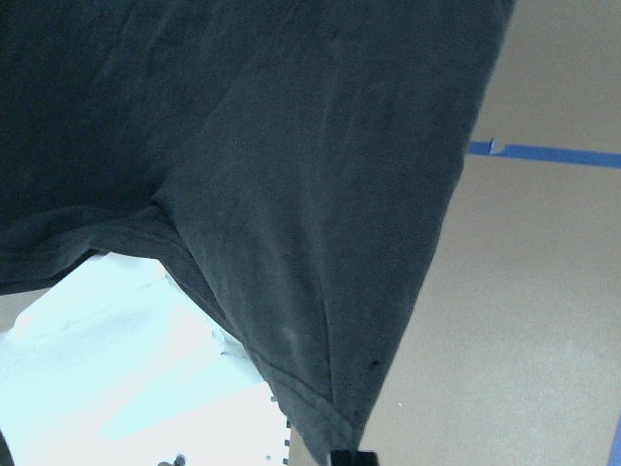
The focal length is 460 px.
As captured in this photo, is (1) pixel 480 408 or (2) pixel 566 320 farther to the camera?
(1) pixel 480 408

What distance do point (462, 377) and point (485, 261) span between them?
3.80 inches

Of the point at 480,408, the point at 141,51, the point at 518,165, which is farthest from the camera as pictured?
the point at 480,408

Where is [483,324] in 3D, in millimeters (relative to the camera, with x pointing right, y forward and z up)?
(134, 358, -71)

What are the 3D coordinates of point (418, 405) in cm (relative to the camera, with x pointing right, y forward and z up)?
(9.0, 38.2, -14.3)

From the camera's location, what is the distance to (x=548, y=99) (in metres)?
0.324

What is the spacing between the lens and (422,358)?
37.6 cm

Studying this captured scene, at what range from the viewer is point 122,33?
12.04 inches

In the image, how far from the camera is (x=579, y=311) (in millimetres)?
335

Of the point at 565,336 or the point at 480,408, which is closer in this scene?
the point at 565,336

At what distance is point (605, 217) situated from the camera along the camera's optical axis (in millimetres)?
322

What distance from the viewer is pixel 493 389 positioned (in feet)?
1.187

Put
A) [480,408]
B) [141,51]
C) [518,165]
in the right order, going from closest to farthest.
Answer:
[141,51] < [518,165] < [480,408]

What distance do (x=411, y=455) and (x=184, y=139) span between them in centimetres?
31.3

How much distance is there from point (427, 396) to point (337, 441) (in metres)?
0.266

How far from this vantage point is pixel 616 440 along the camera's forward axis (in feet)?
1.106

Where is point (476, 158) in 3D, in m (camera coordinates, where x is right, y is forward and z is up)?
(0.124, 0.343, 0.055)

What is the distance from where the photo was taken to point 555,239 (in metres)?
0.334

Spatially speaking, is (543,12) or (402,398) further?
(402,398)

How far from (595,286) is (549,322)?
0.041 m

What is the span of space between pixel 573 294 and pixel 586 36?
0.181 meters

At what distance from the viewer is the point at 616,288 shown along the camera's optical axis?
1.070ft

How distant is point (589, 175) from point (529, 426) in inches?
7.69
